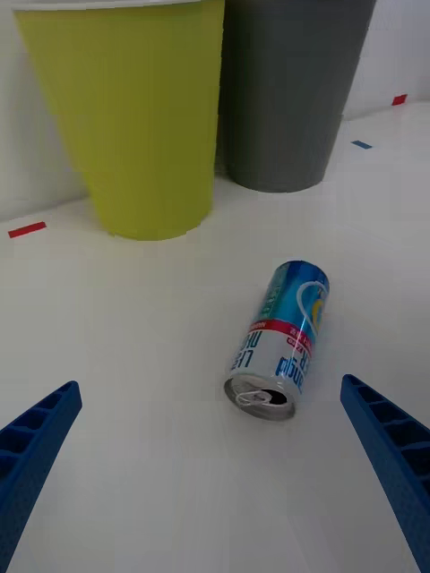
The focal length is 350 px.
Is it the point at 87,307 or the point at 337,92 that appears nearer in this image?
the point at 87,307

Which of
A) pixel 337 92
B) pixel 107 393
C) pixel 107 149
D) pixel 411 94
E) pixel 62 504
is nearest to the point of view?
pixel 62 504

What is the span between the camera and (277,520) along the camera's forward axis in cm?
20.3

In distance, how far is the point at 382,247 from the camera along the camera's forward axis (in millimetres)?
407

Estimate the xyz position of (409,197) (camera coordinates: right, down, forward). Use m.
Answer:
(0.275, -0.128, 0.490)

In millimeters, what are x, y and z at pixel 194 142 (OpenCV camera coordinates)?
(-20, -152, 367)

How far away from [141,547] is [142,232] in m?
0.314

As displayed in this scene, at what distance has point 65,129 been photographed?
0.351 meters

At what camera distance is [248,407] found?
256 mm

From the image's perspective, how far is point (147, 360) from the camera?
0.297 meters

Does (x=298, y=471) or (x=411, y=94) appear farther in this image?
(x=411, y=94)

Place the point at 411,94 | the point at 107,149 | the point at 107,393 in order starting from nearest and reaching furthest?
the point at 107,393, the point at 107,149, the point at 411,94

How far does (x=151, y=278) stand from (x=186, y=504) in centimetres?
22.4

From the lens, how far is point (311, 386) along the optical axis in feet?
0.898

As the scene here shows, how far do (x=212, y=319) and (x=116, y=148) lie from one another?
19.1 cm

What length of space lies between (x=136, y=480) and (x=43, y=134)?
1.389ft

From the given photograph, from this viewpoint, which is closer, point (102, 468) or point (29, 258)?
point (102, 468)

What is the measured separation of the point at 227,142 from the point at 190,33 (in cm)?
22.8

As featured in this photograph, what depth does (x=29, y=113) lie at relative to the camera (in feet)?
1.390

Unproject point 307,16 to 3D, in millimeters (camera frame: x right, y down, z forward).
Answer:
(97, -281, 360)

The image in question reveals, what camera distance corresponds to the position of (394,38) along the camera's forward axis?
2.150ft

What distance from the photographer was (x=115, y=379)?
11.19 inches

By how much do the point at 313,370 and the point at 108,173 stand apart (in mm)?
278
